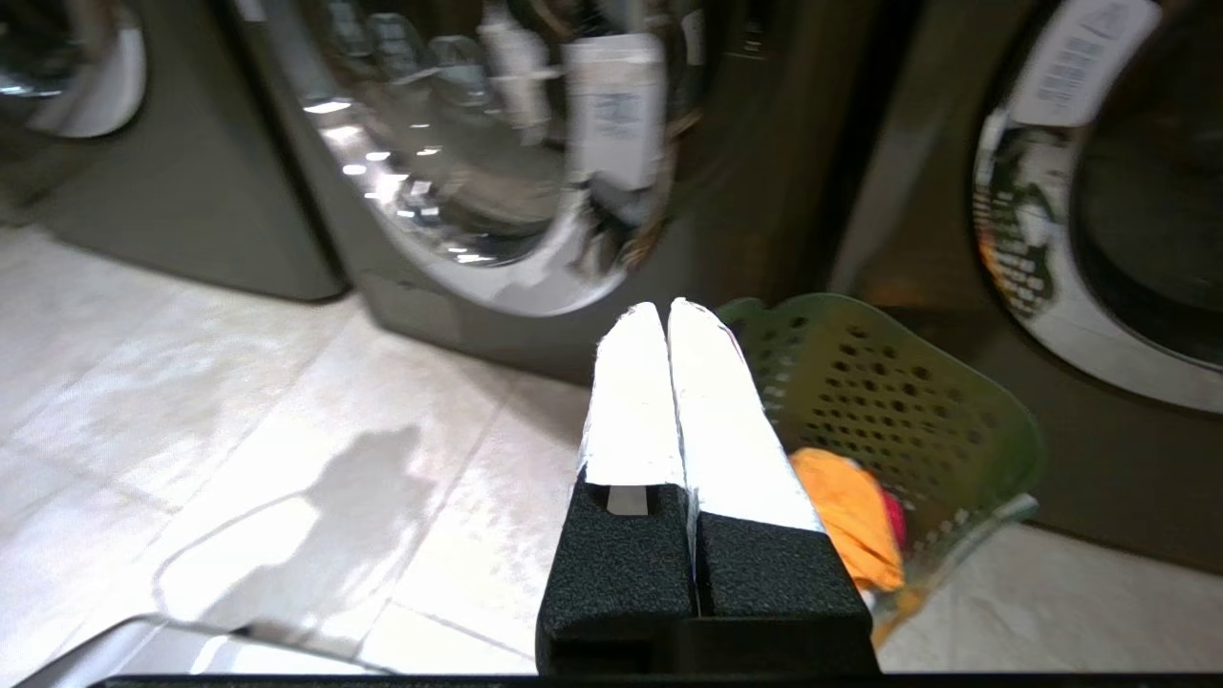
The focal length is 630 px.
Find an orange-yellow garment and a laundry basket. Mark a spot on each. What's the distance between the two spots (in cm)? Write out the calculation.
Orange-yellow garment: at (843, 488), depth ~ 74.7 cm
Laundry basket: at (868, 395), depth ~ 74.3 cm
Offset in the image plane ~ 11.6 cm
Depth offset = 74.7 - 74.3 = 0.4 cm
Straight-line distance = sqrt(offset in the image plane**2 + depth offset**2) = sqrt(11.6**2 + 0.4**2) = 11.6 cm
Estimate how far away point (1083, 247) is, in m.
0.546
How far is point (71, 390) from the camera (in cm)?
98.7
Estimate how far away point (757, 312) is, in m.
0.646
